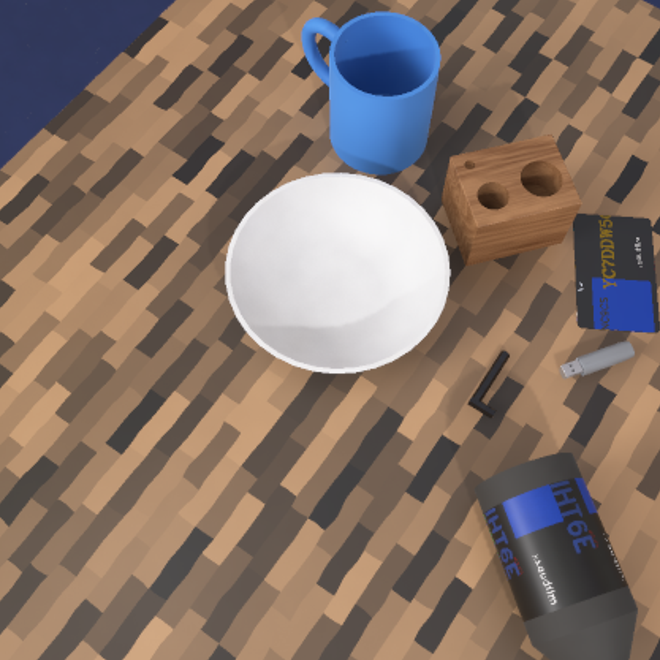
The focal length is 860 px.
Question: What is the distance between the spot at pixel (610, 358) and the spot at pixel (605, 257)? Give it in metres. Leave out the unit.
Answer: 0.078

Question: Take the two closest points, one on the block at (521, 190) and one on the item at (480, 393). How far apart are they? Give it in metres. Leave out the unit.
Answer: 0.064

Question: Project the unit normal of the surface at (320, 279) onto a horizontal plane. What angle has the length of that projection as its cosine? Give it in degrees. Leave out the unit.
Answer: 90

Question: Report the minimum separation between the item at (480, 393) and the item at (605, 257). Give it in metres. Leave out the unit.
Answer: 0.052

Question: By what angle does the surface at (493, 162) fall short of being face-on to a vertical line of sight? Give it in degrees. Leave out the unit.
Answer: 0

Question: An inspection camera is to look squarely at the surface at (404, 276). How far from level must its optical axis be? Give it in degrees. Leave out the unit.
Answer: 59

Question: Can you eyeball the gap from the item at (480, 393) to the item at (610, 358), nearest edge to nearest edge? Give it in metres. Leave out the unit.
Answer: 0.032

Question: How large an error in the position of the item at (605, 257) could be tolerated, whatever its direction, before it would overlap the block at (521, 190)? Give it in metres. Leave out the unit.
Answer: 0.008

